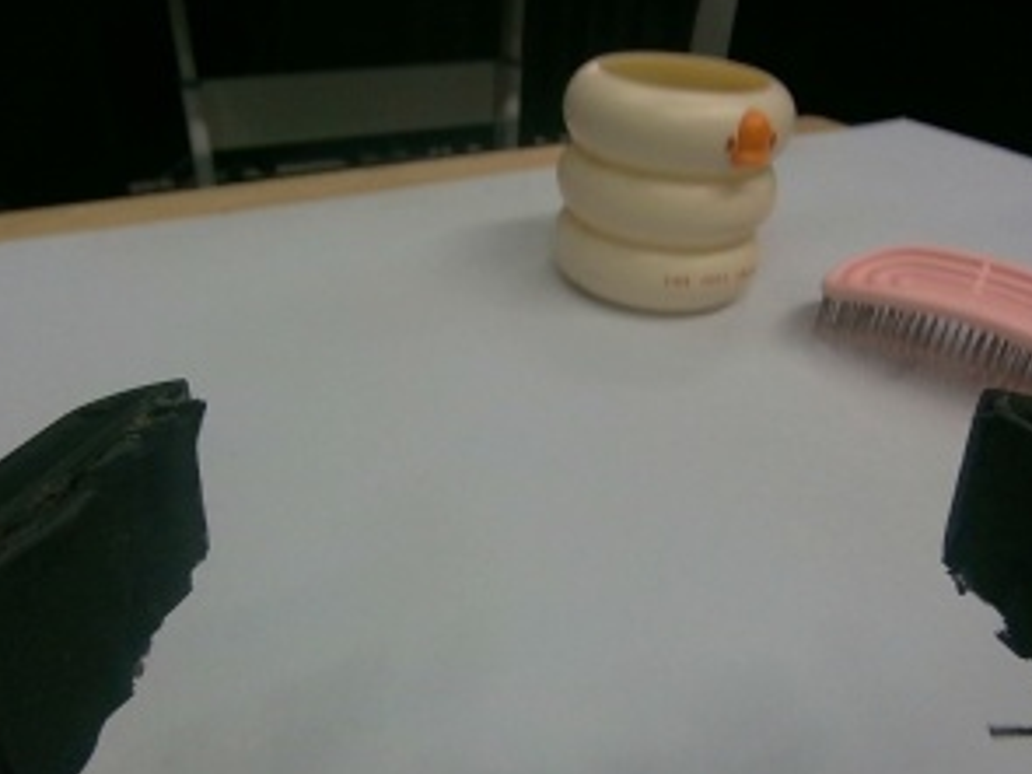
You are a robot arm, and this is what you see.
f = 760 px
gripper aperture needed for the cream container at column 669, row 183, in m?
0.097 m, roughly.

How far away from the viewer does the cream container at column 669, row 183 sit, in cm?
Looks like 32.1 cm.

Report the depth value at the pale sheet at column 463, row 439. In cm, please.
Its depth is about 27.5 cm.

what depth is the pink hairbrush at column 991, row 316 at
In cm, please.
30.4 cm or so.

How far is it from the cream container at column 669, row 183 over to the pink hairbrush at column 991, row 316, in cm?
Roughly 14.0 cm in a straight line.

